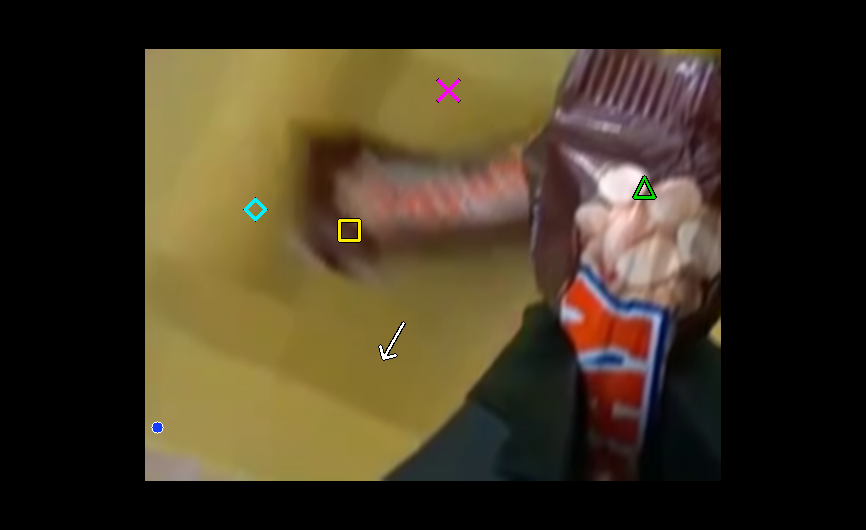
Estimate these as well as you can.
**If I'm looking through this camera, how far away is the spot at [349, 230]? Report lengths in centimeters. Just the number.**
19.8

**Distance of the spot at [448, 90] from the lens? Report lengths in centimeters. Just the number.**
21.6

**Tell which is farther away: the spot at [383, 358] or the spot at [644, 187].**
spot at [383, 358]

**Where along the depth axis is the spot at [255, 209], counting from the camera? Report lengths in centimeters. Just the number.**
21.9

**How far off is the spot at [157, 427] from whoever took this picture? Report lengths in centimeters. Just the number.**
17.1

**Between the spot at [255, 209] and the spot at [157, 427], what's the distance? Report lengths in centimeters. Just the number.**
7.0

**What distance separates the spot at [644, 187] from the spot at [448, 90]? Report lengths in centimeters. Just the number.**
14.6

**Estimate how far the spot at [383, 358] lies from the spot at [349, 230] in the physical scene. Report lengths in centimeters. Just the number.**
4.0

